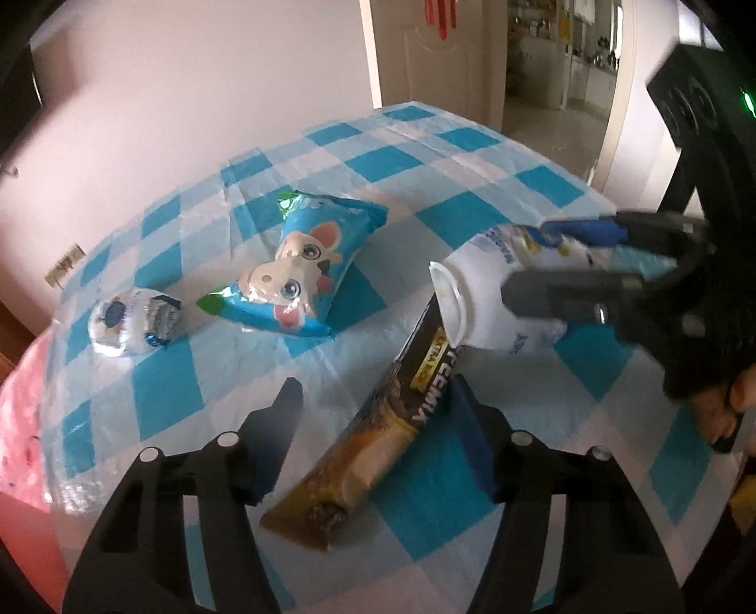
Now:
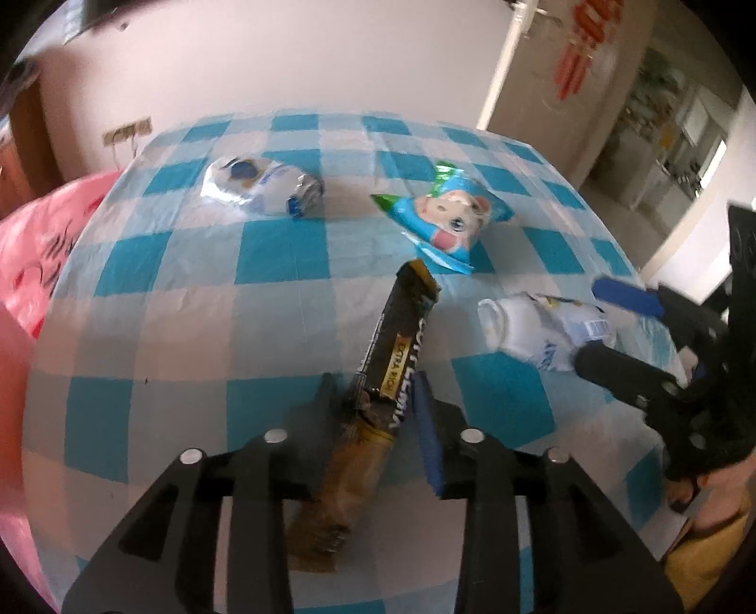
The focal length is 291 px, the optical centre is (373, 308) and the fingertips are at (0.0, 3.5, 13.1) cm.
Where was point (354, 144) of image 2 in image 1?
[212, 214]
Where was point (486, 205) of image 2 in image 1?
[331, 233]
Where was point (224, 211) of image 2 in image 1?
[116, 362]
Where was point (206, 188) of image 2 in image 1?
[95, 346]
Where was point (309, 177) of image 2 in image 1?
[155, 299]
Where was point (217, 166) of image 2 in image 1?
[95, 320]
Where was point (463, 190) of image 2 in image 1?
[296, 230]
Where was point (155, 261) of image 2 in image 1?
[89, 434]
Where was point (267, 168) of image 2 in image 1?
[128, 303]
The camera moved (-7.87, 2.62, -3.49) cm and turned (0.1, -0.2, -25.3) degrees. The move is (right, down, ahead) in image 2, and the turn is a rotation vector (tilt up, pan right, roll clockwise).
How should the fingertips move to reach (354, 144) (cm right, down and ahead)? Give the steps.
Same point in image 1: (212, 214)
Lens distortion: too large to triangulate
Depth by eye ≈ 26.7 cm
Right of the camera ≈ -2.0 cm
Down from the camera ≈ -17.0 cm
From the fingertips = (right, down, depth) - fingertips = (-2.0, -17.0, 26.7) - (0.0, 3.5, 13.1) = (-2.0, -20.5, 13.6) cm
Between the fingers? no
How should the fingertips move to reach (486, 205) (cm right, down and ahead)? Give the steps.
Same point in image 1: (331, 233)
Lens distortion: too large to triangulate
Depth by eye ≈ 17.7 cm
Right of the camera ≈ 7.6 cm
Down from the camera ≈ -7.0 cm
From the fingertips = (right, down, depth) - fingertips = (7.6, -7.0, 17.7) - (0.0, 3.5, 13.1) = (7.6, -10.5, 4.6) cm
Between the fingers? no
